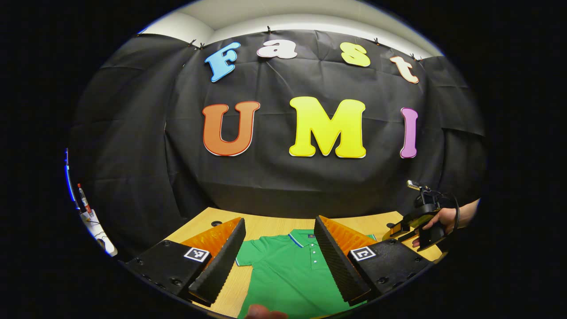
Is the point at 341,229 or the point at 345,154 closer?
the point at 341,229

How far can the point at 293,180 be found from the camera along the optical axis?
63.3 cm

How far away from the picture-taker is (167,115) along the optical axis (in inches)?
23.81

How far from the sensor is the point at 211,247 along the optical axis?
3.08 inches

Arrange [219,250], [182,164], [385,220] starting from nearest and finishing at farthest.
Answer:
1. [219,250]
2. [385,220]
3. [182,164]

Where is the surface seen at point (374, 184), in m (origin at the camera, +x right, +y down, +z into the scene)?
(0.446, 0.122, 0.577)

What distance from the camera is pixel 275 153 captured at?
636mm

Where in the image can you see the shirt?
(283, 270)

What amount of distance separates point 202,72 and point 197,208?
100.6 centimetres

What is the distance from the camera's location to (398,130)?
51.8 centimetres

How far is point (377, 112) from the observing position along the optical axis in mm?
542

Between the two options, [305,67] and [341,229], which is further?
[305,67]

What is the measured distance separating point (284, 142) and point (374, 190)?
0.516 metres

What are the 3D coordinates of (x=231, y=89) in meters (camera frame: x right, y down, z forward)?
(-0.283, -0.452, 0.645)

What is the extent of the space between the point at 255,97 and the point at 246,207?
2.074 ft

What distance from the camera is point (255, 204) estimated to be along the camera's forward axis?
0.667 m

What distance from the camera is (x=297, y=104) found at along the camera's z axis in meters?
0.608

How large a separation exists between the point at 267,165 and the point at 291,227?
0.336m
